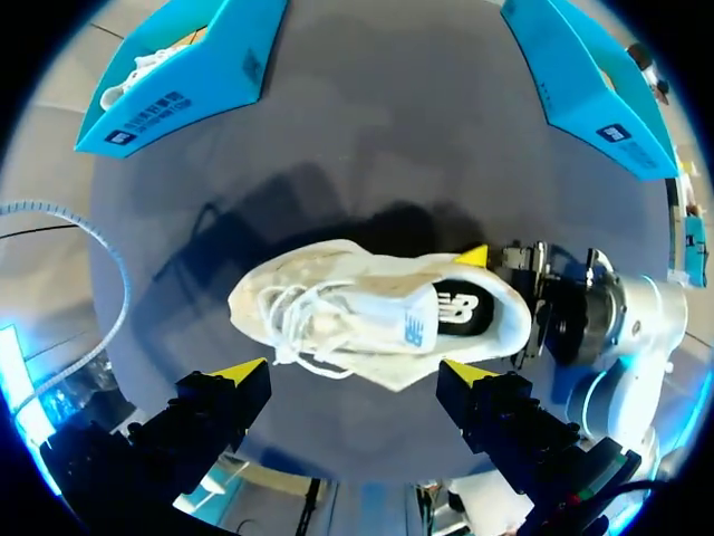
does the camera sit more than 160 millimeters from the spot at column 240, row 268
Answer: yes
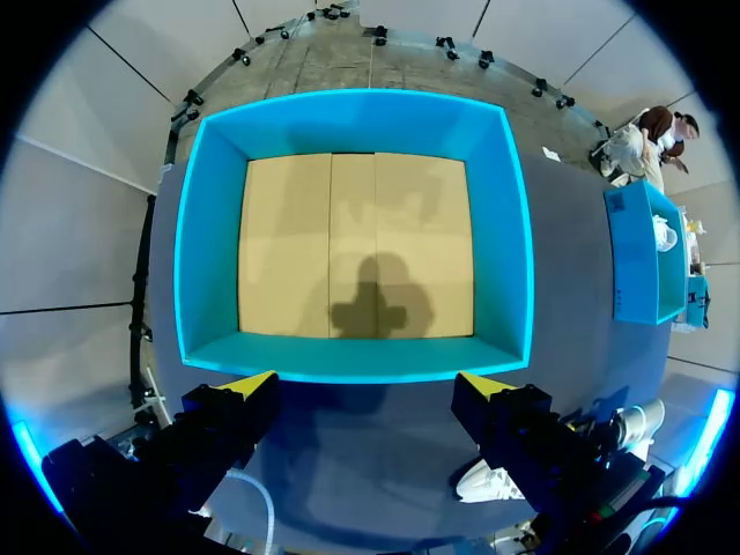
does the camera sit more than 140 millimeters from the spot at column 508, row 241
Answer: yes
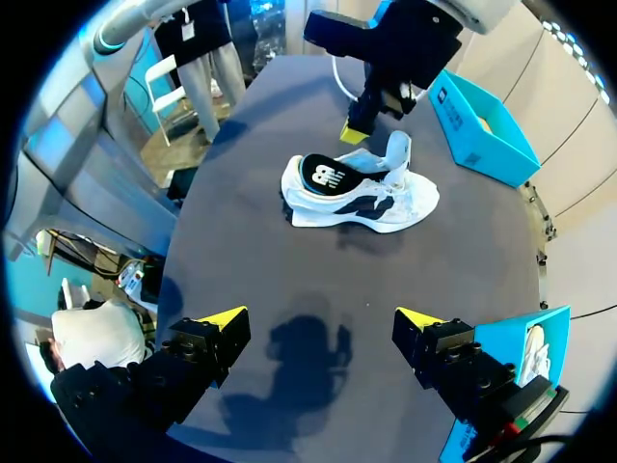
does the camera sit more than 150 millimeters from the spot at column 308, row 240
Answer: yes
